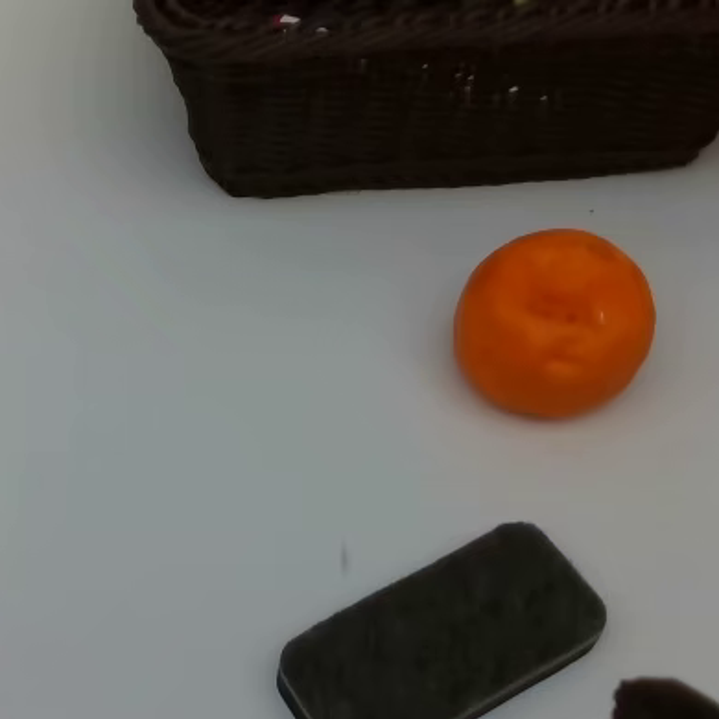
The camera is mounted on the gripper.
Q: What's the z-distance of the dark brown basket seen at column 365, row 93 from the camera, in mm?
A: Approx. 465 millimetres.
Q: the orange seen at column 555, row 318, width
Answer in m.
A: Approx. 0.072 metres.
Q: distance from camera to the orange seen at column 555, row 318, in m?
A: Approx. 0.422 metres.
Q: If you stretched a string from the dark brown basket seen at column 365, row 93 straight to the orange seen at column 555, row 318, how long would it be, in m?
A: Approx. 0.125 metres.
